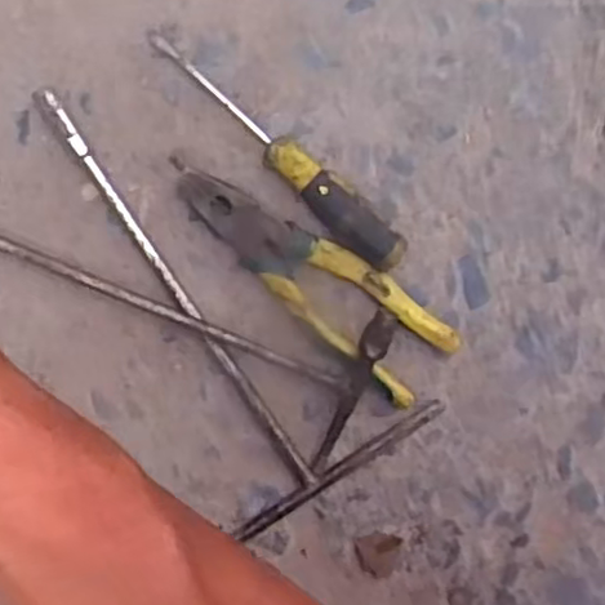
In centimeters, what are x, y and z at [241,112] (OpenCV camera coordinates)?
(-3.6, -11.2, 49.7)

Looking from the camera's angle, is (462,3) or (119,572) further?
(462,3)

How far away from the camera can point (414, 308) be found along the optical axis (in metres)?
0.49

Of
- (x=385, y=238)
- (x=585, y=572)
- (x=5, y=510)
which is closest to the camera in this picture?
(x=5, y=510)

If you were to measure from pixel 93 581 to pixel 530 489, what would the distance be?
0.35m

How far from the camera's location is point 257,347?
49.4cm

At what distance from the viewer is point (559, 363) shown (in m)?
0.52

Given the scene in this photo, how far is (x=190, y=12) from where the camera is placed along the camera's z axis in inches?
19.60

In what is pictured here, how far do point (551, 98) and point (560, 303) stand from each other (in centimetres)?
12.7

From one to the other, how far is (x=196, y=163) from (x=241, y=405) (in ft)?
0.49

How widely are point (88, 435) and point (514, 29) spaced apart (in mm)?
384

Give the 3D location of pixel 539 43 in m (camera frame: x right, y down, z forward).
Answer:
(0.146, -0.159, 0.506)

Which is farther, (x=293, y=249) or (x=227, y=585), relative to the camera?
(x=293, y=249)

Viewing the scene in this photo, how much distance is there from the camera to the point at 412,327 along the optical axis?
19.68 inches

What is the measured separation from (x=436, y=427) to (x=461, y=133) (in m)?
0.18

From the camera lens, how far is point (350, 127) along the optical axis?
504 millimetres

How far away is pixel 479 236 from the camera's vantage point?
51.2cm

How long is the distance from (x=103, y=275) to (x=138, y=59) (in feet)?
0.42

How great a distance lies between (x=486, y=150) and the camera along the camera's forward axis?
0.51m

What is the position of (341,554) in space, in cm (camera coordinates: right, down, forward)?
(2.5, 16.2, 53.1)

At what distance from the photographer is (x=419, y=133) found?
0.50m

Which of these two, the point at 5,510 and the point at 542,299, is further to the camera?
the point at 542,299

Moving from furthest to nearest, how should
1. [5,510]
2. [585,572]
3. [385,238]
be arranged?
[585,572], [385,238], [5,510]
